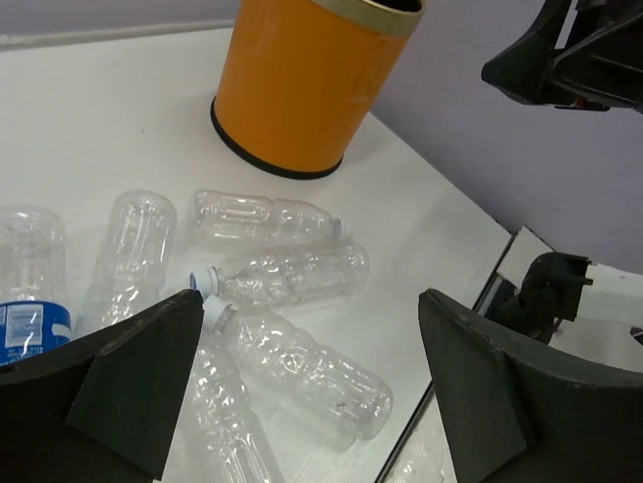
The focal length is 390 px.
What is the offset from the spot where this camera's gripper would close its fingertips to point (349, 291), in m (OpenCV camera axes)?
(0.038, 0.041, 0.366)

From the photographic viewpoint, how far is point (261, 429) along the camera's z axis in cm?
34.8

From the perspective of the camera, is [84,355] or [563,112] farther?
[563,112]

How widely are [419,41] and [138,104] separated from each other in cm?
53.7

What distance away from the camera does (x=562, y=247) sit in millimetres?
781

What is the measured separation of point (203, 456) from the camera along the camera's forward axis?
32.9 centimetres

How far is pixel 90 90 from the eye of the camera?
52.7cm

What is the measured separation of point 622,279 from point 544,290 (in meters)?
0.09

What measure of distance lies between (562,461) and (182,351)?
10.7 cm

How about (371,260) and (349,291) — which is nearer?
(349,291)

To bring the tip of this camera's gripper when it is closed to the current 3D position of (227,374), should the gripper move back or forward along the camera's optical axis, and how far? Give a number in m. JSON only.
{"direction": "forward", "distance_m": 0.202}

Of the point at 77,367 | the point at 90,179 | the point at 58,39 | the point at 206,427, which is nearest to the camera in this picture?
the point at 77,367

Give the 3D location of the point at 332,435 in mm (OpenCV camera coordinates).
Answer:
(8, 190, 397)

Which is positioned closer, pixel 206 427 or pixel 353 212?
pixel 206 427

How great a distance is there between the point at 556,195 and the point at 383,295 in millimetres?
451

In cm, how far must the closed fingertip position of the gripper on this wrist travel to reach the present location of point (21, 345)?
25.1

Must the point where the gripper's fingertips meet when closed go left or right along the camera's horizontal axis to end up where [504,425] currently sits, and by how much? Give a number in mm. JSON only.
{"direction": "right", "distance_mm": 42}

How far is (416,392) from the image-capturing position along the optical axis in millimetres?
470

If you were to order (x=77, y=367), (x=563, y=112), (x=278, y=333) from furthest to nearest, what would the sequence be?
(x=563, y=112) > (x=278, y=333) > (x=77, y=367)

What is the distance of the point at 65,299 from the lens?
1.115 feet

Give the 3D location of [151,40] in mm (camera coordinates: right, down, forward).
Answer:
(-288, -343, 647)

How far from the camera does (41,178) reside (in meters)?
0.42

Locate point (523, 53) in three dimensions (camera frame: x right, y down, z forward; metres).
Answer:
(0.173, -0.167, 0.336)

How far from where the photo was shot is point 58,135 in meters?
0.46

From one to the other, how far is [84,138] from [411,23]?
419 millimetres

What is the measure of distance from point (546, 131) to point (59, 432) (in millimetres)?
819

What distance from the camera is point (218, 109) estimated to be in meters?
0.58
